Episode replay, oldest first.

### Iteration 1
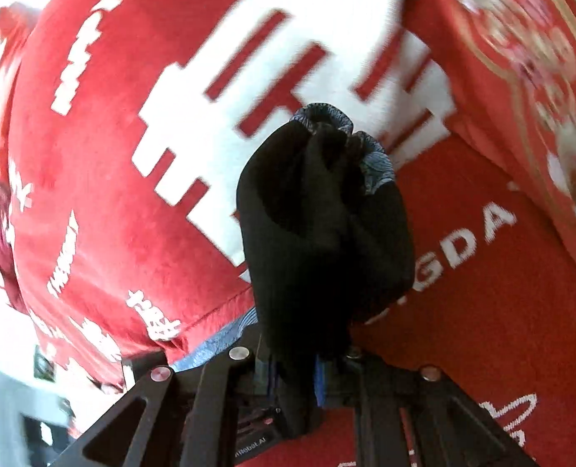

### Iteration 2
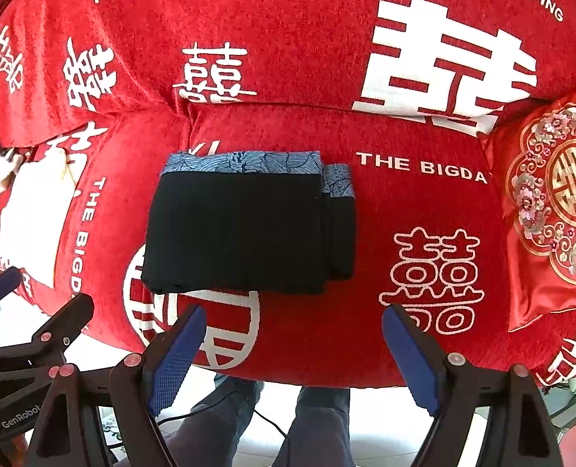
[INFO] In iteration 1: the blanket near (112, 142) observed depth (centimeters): 25.9
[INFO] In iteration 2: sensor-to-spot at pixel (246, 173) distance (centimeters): 35.0
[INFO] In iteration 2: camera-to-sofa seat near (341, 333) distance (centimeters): 35.1
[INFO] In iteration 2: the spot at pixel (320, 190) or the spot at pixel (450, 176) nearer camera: spot at pixel (320, 190)
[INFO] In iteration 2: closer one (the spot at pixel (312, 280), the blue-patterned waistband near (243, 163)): spot at pixel (312, 280)
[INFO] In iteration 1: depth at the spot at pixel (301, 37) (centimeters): 18.4
